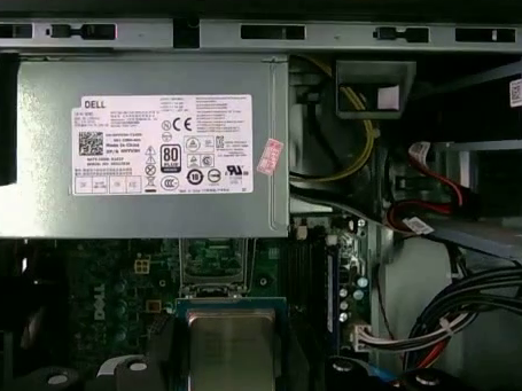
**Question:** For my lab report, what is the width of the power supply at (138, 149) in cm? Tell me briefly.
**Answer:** I'd estimate 10.7cm.

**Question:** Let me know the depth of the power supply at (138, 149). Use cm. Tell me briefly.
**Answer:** I'd say 19.6cm.

